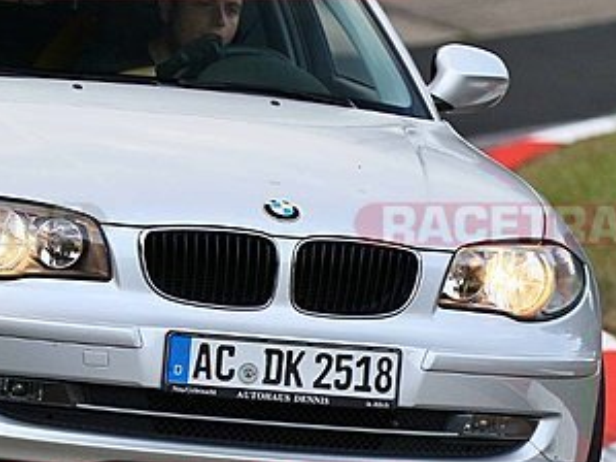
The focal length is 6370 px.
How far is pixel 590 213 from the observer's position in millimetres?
26826

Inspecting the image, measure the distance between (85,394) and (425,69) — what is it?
63.9 ft

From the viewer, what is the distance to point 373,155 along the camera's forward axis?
15457 mm

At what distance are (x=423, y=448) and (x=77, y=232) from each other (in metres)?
1.09

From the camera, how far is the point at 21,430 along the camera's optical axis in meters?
14.2

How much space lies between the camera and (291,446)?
14481 mm

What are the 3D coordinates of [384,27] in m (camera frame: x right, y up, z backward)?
(0.21, 0.56, -17.51)

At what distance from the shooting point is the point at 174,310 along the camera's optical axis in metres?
14.1

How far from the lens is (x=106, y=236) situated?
46.5ft

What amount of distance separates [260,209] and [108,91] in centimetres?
151

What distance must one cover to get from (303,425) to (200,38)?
7.79ft

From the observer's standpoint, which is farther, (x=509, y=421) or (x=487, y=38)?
(x=487, y=38)

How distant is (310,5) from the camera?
17.4 m

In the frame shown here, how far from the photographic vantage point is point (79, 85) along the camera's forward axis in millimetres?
15889

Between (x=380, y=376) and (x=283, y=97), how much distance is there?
2.09 meters

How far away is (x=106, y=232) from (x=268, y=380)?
50 cm

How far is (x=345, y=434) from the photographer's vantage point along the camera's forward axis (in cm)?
1453

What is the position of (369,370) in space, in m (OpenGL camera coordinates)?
(0.14, -0.32, -14.44)

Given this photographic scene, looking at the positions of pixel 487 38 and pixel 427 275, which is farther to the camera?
pixel 487 38

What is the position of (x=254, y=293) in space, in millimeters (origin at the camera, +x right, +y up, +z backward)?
(-120, -141, -14335)
